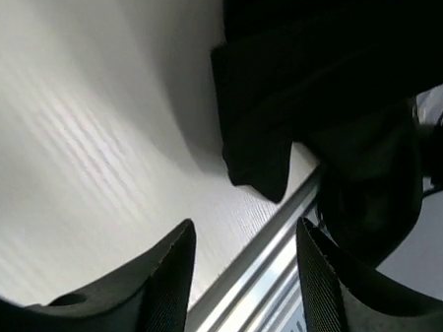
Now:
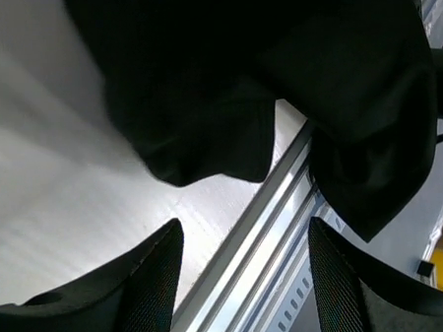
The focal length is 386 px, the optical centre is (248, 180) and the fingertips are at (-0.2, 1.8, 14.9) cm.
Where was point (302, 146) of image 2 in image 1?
[313, 186]
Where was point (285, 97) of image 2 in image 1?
[304, 140]
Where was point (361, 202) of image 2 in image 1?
[358, 235]
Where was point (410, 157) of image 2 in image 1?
[399, 202]
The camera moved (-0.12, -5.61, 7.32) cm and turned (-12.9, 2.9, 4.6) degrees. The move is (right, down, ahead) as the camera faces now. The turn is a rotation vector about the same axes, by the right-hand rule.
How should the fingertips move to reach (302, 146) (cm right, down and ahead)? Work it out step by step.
Match in image 1: (313, 186)
Lens distortion: small
With the camera's turn undone = (313, 186) rotated by (12.9, -2.9, -4.6) degrees = (291, 94)
Parallax in y = 94 - 146 = -52 px
Pixels from centre = 94 - 180 = -86 px
Depth = (focal length * move down - pixels from centre * move ahead) / parallax = (386 * (-5.61) - (-86) * 7.32) / (-52) = (-2165.46 - (-629.52)) / (-52) = -1535.94 / (-52) = 29.5 cm
Right of the camera = (x - centre x) * depth / focal length = (302 - 248) * 29.5 / 386 = 4.1 cm
Down from the camera = (y - centre y) * depth / focal length = (146 - 180) * 29.5 / 386 = -2.6 cm
Offset = (right, down, depth) - fingertips = (4.1, -2.6, 29.5) - (-0.2, 1.8, 14.9) = (4.3, -4.4, 14.6) cm
Would the fingertips close on that exact spot? no
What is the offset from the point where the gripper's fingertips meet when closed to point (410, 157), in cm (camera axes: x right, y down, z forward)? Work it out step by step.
Match in image 1: (399, 202)
Lens distortion: small
With the camera's turn undone = (399, 202) rotated by (12.9, -2.9, -4.6) degrees = (377, 103)
Parallax in y = 103 - 157 = -54 px
Pixels from centre = 103 - 180 = -77 px
Depth = (focal length * move down - pixels from centre * move ahead) / parallax = (386 * (-5.61) - (-77) * 7.32) / (-54) = (-2165.46 - (-563.64)) / (-54) = -1601.82 / (-54) = 29.7 cm
Right of the camera = (x - centre x) * depth / focal length = (410 - 248) * 29.7 / 386 = 12.5 cm
Down from the camera = (y - centre y) * depth / focal length = (157 - 180) * 29.7 / 386 = -1.8 cm
Offset = (right, down, depth) - fingertips = (12.5, -1.8, 29.7) - (-0.2, 1.8, 14.9) = (12.7, -3.6, 14.8) cm
Would the fingertips close on that exact spot? no
